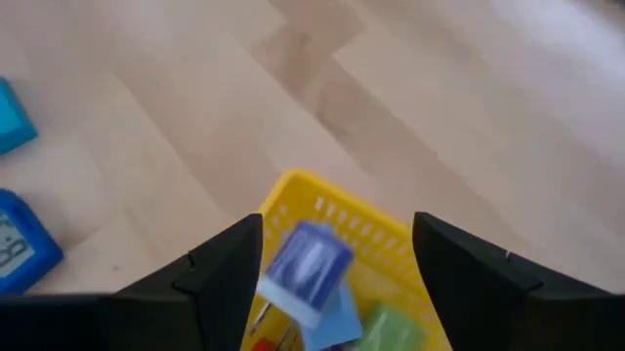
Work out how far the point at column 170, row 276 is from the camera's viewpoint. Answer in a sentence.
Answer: In this image, the depth of the point at column 170, row 276 is roughly 0.064 m.
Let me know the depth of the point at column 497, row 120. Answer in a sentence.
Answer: The point at column 497, row 120 appears at a camera distance of 0.237 m.
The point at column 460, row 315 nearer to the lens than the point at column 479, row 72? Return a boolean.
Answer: True
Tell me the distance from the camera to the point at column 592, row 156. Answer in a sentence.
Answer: The estimated depth of the point at column 592, row 156 from the camera is 0.227 m.
